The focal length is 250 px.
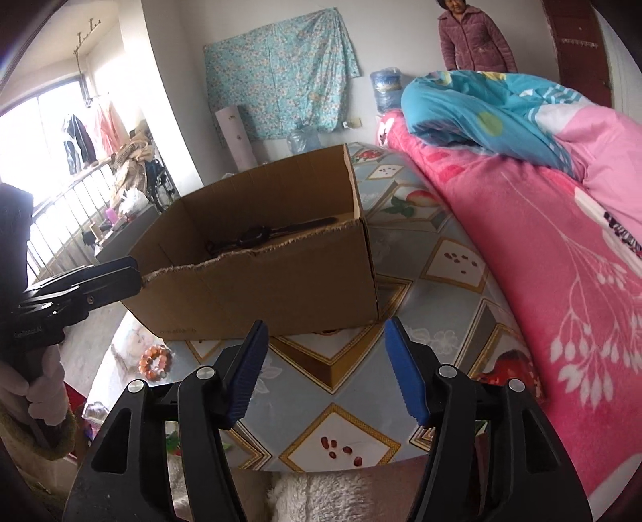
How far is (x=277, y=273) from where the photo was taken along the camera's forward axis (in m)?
0.179

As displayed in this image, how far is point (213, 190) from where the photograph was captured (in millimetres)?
359

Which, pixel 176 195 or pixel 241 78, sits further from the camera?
pixel 176 195

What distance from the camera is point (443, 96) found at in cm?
35.8

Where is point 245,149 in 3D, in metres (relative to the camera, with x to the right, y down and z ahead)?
(-0.710, -0.989, 1.880)

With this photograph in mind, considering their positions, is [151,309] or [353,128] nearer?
[151,309]

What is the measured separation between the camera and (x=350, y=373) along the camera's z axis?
193 mm

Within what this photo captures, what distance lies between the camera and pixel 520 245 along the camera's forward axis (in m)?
0.205

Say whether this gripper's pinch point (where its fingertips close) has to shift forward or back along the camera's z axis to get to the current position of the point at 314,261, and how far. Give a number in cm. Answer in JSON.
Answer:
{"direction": "forward", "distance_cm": 4.3}

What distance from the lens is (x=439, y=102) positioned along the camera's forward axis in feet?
1.179

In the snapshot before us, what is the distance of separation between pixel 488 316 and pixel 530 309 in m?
0.048

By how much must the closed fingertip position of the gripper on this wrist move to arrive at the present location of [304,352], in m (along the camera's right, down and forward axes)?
(-0.023, 0.046, 0.091)

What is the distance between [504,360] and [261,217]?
0.376 metres

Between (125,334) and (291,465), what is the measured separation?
0.348m

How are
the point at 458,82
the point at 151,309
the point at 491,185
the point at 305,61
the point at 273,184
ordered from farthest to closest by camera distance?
the point at 305,61
the point at 458,82
the point at 273,184
the point at 491,185
the point at 151,309

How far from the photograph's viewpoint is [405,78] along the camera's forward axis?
156.5 cm

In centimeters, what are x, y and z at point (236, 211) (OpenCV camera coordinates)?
(-15.2, -8.6, 38.2)

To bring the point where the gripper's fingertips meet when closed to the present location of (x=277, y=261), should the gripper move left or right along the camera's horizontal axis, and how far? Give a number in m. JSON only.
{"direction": "left", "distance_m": 0.037}

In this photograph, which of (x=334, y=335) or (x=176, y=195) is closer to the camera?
(x=334, y=335)

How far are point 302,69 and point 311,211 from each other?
1.941 meters

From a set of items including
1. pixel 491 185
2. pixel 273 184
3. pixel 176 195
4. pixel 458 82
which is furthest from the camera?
pixel 176 195

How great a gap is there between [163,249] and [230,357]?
0.316 meters

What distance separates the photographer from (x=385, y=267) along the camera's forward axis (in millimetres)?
269

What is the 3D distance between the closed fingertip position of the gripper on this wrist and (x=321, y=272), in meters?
0.059

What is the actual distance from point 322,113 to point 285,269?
2.097 m

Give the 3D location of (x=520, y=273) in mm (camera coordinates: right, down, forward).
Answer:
(189, 9, 188)

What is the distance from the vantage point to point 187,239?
374 millimetres
